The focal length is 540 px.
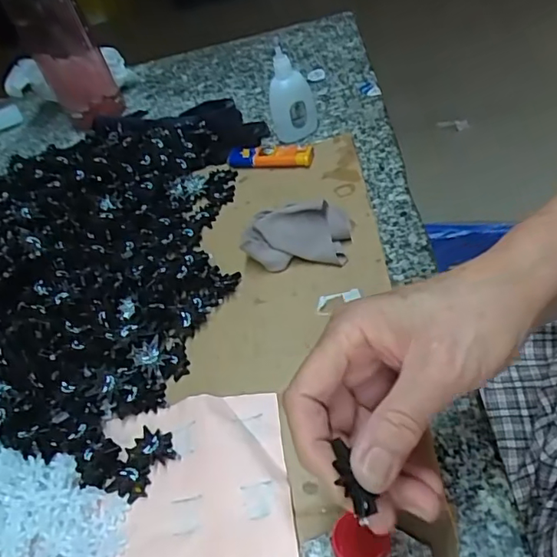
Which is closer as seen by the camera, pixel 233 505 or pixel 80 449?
pixel 233 505

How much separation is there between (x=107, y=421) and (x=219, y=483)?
0.09 meters

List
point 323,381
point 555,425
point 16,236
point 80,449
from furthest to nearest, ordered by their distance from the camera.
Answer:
point 16,236
point 555,425
point 80,449
point 323,381

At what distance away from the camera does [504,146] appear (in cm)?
192.1

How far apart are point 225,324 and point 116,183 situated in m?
0.22

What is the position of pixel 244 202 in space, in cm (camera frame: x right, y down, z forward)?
(-3.0, -6.7, 47.3)

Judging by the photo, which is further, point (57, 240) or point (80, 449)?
point (57, 240)

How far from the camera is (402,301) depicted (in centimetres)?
23.0

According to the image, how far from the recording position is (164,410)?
34.0 centimetres

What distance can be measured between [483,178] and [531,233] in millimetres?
1846

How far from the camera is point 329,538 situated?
9.90 inches

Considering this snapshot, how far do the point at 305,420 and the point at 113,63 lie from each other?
60.3 cm

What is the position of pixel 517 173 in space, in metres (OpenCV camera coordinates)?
(0.897, -0.396, 2.022)

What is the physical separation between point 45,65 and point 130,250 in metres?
0.39

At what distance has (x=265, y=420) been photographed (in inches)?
12.63

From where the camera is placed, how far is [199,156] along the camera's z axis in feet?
1.74

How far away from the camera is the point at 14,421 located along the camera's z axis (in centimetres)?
32.9

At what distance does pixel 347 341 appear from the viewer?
0.739 ft

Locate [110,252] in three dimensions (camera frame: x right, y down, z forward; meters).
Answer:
(-0.138, -0.022, 0.440)

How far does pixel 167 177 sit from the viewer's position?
0.52 meters

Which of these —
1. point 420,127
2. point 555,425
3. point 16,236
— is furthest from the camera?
point 420,127

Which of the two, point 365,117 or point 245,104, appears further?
point 245,104

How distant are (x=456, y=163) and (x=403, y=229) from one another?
1597 mm
